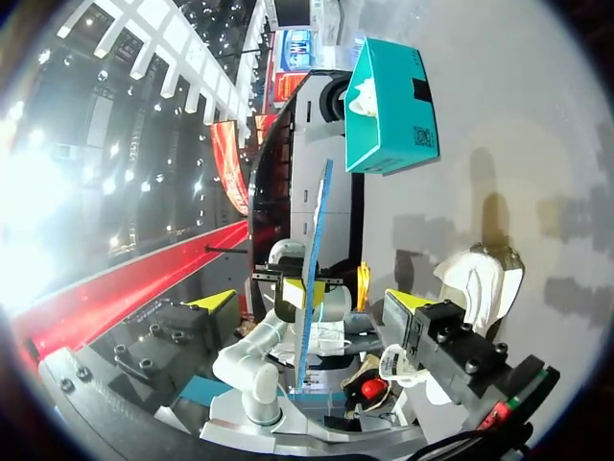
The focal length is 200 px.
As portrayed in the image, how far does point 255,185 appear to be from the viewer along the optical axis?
8.778 feet

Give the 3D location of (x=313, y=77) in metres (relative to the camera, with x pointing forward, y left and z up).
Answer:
(2.454, -0.026, 2.110)

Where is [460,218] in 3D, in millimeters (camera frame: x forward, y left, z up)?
(297, -268, 5)

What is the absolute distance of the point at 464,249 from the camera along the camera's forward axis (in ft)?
0.916

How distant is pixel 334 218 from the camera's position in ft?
8.966

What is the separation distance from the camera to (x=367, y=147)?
69.6 centimetres

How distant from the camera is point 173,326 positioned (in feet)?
0.198

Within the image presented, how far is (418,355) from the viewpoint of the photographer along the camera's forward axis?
0.217 feet

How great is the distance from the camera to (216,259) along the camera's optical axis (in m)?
6.214

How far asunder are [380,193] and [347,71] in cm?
281.7

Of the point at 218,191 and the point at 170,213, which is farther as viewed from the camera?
the point at 218,191

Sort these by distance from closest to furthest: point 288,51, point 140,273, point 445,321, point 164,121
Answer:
point 445,321, point 140,273, point 164,121, point 288,51

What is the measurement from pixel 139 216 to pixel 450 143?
601.5 centimetres

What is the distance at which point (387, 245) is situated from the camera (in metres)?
0.676

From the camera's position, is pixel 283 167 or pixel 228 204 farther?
pixel 228 204

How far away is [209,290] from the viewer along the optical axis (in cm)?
628.0

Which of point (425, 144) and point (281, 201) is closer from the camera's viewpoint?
point (425, 144)

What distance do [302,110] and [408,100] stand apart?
8.317 feet

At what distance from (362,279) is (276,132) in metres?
2.302

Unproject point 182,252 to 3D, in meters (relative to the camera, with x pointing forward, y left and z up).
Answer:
(5.256, 3.915, -0.945)

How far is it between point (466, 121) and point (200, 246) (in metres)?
6.985

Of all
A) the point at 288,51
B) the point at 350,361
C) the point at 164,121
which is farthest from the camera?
the point at 288,51

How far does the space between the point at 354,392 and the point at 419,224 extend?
2.156 meters
